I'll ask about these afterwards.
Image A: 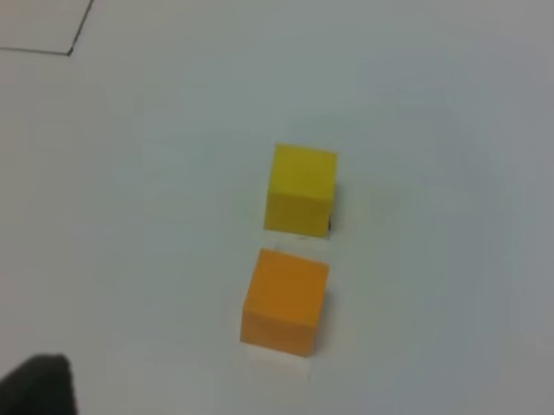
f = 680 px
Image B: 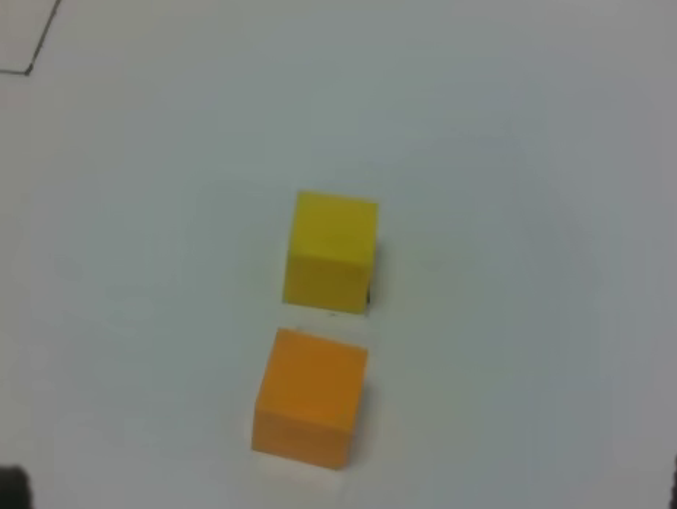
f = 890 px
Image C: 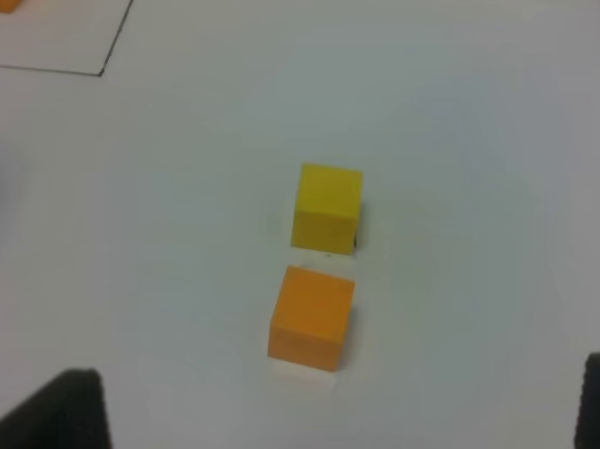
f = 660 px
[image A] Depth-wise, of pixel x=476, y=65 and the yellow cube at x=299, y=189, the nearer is the yellow cube at x=299, y=189.
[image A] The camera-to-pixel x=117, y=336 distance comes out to 38.1 cm.
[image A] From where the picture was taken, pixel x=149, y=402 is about 35.9 cm away.
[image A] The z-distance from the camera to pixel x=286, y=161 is 42.2 cm.
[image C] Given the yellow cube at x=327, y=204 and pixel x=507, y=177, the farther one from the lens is pixel x=507, y=177.
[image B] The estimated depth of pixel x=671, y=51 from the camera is 60.8 cm.
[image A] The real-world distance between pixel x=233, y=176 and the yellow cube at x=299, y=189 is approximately 6.8 cm.
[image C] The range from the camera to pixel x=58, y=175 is 45.7 cm.
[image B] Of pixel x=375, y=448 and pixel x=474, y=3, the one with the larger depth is pixel x=474, y=3.
